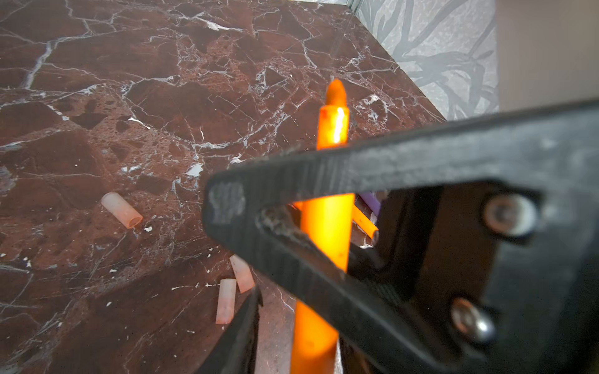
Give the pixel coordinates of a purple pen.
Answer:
[369, 202]

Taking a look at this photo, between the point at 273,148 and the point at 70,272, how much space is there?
0.240 metres

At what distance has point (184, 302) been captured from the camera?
0.652 ft

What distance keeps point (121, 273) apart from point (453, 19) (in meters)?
0.763

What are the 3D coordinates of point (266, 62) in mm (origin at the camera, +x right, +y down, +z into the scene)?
(-61, -215, 393)

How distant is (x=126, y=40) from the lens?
31.5 cm

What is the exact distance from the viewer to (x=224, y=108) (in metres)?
0.315

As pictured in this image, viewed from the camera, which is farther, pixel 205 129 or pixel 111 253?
pixel 205 129

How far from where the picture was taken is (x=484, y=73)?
487mm

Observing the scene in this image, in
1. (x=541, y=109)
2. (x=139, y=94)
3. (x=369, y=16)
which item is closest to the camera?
(x=541, y=109)

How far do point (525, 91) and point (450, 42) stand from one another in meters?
0.193

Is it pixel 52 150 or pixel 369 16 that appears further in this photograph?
pixel 369 16

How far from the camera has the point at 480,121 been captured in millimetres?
43

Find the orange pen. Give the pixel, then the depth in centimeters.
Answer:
(327,227), 6.2 centimeters

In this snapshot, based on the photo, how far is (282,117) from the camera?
0.345m

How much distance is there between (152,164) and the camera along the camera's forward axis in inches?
9.70

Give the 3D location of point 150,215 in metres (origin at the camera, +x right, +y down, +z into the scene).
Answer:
(-0.157, 0.030, 0.222)

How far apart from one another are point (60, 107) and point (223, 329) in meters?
0.297

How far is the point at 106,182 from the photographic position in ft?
0.733
